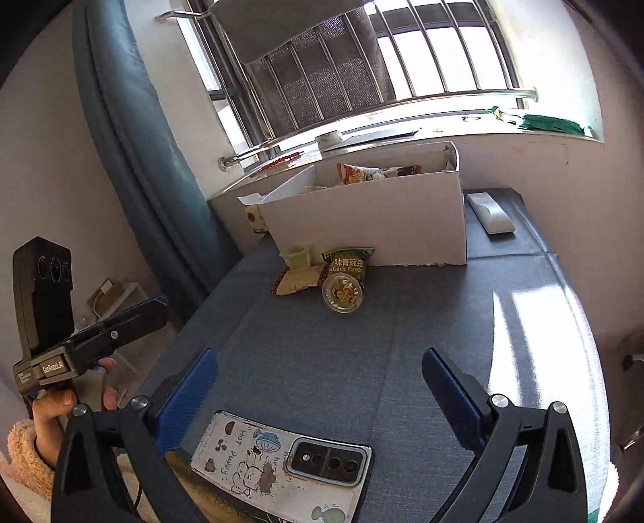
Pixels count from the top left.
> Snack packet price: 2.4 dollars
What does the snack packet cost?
The snack packet costs 2.4 dollars.
> Depth reading at the point at [347, 263]? Roughly is fine.
310 mm or so.
> What's the camera's distance to the small pouch at [298, 254]? Roughly is fine.
I'd estimate 341 mm.
> Quick one: depth of the phone at [281, 462]? Roughly is fine.
Looks like 155 mm.
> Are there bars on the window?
Yes, metal bars.
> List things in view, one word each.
Phone, box, table, curtain, window, gripper, hand
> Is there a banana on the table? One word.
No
> Depth ordering question: the blue table at [402, 342] in front of pixel [276, 196] relative to the camera?
Yes
